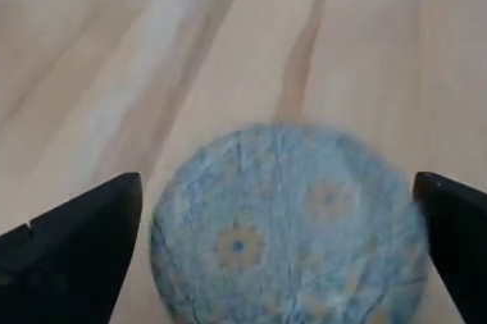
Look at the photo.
distance, fingertips to the round patterned tin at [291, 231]: 2.6 centimetres
